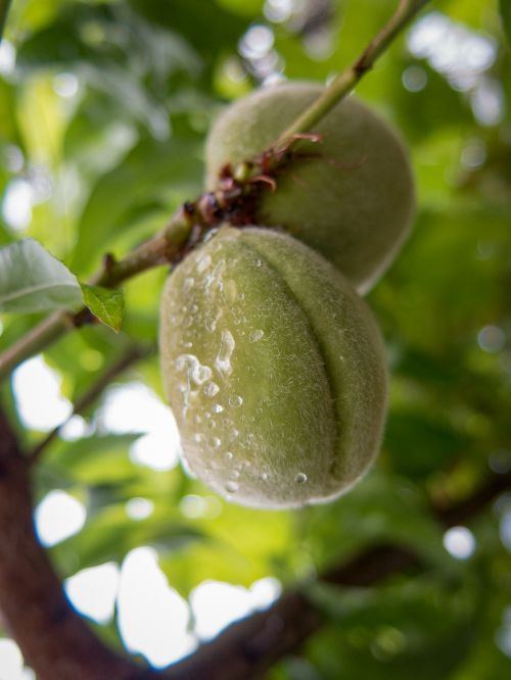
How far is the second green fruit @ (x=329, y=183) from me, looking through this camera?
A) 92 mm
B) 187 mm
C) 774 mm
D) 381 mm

B

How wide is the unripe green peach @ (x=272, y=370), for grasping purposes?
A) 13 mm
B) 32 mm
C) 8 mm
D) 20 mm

B

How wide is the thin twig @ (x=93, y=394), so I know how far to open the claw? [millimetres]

3 mm.

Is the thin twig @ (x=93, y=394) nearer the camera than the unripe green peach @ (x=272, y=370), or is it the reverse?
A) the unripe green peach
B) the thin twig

A

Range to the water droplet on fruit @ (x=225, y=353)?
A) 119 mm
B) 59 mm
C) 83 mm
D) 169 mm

D

